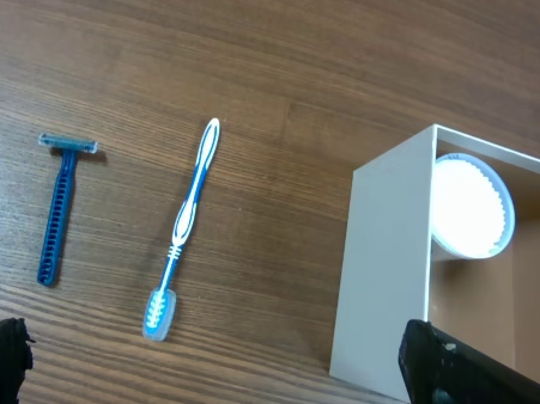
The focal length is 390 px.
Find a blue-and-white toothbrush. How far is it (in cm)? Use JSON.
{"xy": [161, 306], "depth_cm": 27.6}
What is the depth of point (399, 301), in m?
0.252
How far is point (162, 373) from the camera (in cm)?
28.5
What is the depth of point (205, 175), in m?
0.331
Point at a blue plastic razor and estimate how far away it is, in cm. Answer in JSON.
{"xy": [73, 146], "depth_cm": 29.8}
